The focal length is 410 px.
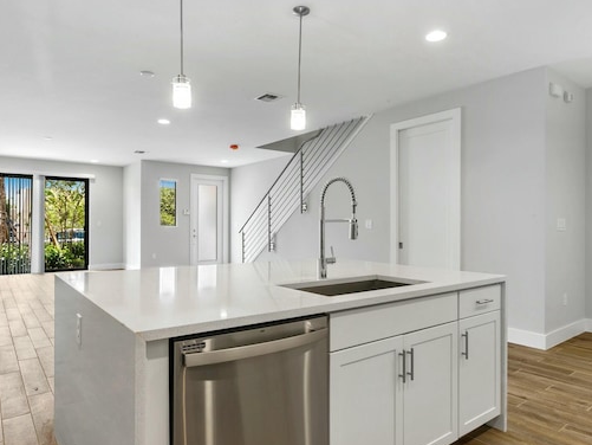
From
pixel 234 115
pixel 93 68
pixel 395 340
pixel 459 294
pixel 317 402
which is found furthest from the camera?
pixel 234 115

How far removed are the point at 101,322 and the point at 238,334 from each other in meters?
0.49

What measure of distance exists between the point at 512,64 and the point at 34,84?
4.68m

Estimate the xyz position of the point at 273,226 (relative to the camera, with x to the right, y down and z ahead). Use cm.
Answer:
(-43, 8, 767)

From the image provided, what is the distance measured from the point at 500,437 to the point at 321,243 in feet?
4.58

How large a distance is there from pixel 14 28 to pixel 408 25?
2913 mm

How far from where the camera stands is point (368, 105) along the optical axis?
16.7ft

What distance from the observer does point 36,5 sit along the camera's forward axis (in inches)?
106

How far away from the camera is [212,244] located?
10.2 metres

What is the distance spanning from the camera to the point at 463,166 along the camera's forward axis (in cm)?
443

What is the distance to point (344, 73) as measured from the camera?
4041mm

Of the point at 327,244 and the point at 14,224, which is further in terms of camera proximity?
the point at 14,224

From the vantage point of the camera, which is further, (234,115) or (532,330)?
(234,115)

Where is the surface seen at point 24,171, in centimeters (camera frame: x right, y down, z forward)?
(-594, -112, 879)

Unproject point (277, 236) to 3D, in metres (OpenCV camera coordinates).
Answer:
(-0.34, 0.25, 7.31)

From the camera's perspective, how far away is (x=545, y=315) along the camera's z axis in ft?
12.6

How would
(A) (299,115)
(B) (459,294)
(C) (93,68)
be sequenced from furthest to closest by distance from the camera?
(C) (93,68), (A) (299,115), (B) (459,294)

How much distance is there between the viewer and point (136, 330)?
105cm

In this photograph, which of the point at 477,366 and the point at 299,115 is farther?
the point at 299,115

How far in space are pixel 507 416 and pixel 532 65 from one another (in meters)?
3.07

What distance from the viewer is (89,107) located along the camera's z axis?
502 centimetres

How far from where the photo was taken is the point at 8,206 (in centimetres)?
877

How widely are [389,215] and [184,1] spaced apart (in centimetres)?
333
